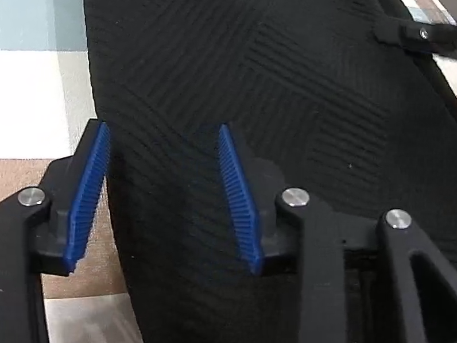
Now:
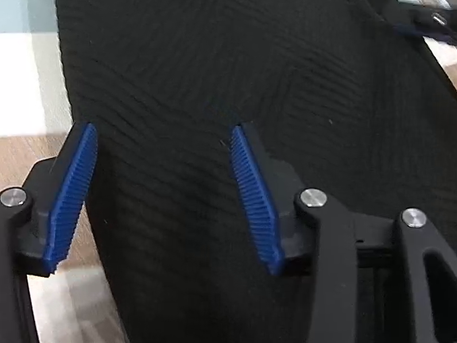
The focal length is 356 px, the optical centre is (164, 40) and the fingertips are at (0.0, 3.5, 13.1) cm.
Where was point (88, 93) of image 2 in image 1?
[112, 118]
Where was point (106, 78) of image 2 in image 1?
[129, 103]
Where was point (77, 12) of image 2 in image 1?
[106, 35]
